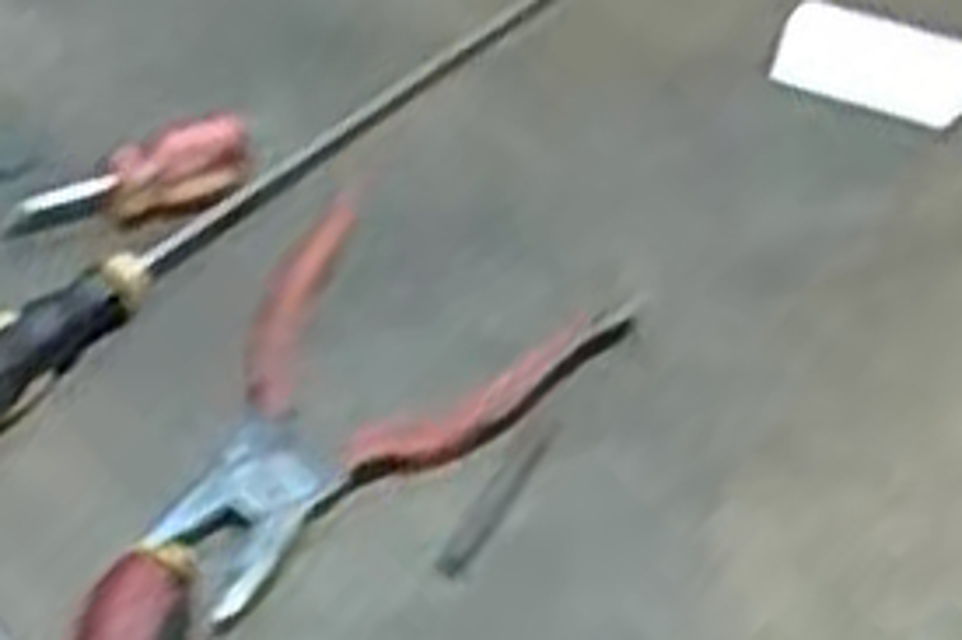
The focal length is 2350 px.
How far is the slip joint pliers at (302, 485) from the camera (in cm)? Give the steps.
Edge pixels: (221, 632), (626, 302)
Physical size parallel to the image plane ≈ 17.3 cm
Apparent size = √((626 − 221)² + (632 − 302)²) = 522 px
Distance = focal length × physical size ÷ apparent size = 2350 × 17.3 ÷ 522 = 77.9 cm
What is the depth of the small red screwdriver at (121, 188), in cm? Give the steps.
Edge pixels: (11, 216), (251, 148)
Physical size parallel to the image plane ≈ 8.6 cm
Apparent size = √((251 − 11)² + (216 − 148)²) = 249 px
Distance = focal length × physical size ÷ apparent size = 2350 × 8.6 ÷ 249 = 81.2 cm
